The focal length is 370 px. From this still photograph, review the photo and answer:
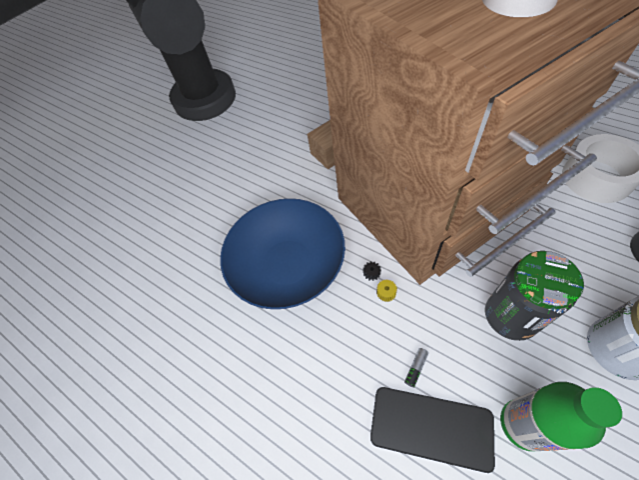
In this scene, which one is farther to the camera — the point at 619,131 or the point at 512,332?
the point at 619,131

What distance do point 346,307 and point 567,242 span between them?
13.86 inches

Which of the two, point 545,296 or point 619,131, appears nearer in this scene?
point 545,296

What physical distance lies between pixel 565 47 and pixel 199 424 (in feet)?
1.85

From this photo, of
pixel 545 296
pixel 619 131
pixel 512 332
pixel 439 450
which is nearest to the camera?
pixel 545 296

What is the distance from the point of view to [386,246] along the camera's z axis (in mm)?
577

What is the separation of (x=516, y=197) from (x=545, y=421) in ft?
0.90

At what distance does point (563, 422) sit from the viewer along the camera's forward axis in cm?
32.6

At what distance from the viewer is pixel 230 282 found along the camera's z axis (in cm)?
53.9

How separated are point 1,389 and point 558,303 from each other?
0.75 meters

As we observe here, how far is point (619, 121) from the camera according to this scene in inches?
26.42

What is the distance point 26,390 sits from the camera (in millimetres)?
531

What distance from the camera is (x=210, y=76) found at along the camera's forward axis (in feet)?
2.50

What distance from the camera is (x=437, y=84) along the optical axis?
29.3 cm

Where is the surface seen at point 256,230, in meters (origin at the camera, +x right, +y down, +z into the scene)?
(-0.105, -0.016, 0.609)

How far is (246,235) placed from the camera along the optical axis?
601 mm

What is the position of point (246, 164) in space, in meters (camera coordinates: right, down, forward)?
(-0.144, -0.147, 0.716)
